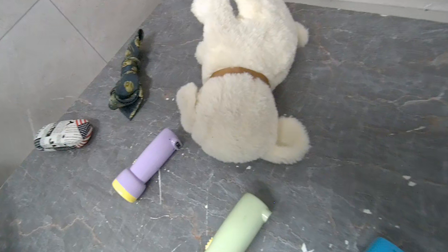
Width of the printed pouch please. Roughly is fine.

6 cm

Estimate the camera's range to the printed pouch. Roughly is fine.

50 cm

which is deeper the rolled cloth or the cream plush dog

The rolled cloth

